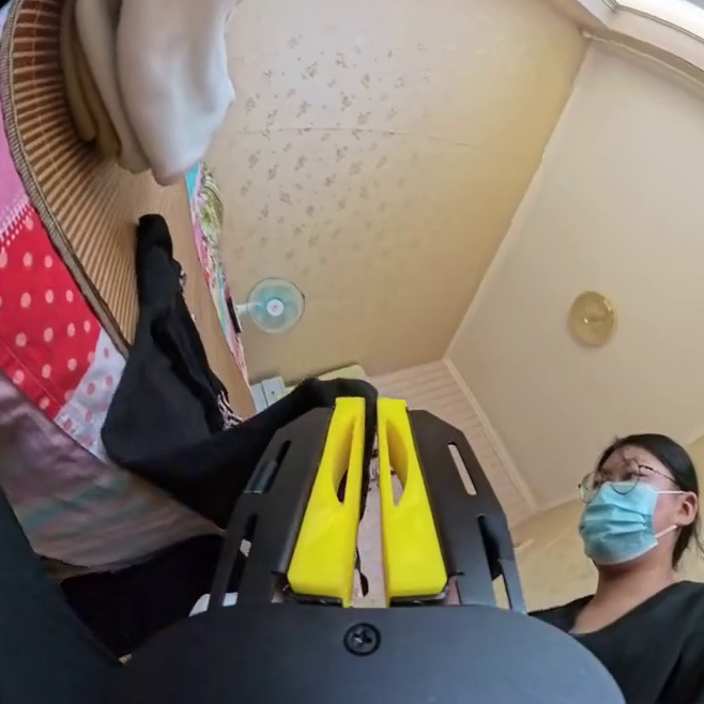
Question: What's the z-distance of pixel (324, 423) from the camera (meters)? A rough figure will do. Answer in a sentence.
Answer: The depth of pixel (324, 423) is 0.1 meters.

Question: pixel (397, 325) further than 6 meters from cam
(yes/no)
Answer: No.

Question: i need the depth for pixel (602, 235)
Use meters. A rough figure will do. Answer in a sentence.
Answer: The distance from the camera to pixel (602, 235) is 1.8 meters.

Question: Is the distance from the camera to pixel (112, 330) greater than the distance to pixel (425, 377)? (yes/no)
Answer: No.

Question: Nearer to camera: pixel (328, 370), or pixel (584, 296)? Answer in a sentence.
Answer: From the camera's viewpoint, the closer of pixel (328, 370) and pixel (584, 296) is pixel (584, 296).

